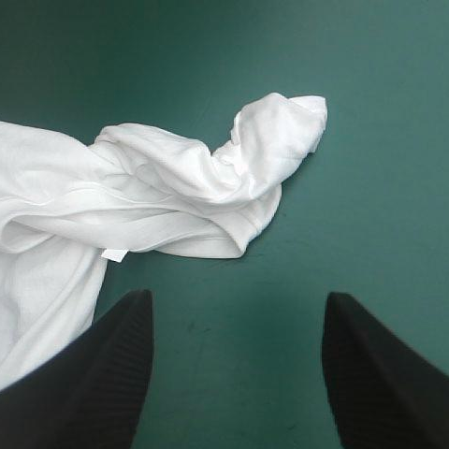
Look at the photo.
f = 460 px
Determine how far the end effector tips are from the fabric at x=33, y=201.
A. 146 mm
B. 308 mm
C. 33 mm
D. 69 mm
B

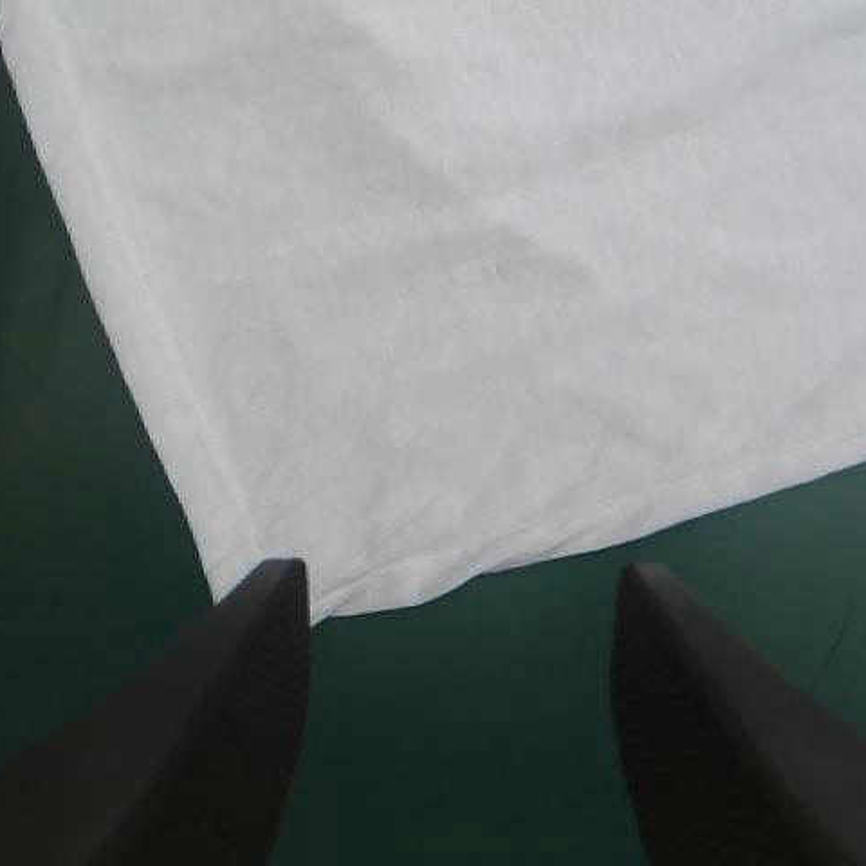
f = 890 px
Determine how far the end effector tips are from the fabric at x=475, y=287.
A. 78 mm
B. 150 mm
B

